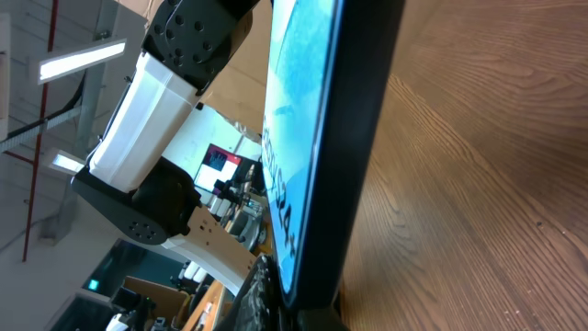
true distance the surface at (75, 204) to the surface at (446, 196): 4579 mm
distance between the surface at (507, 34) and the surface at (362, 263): 460 mm
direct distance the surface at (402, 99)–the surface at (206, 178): 2349 mm
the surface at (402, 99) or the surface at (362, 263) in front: The surface at (362, 263)
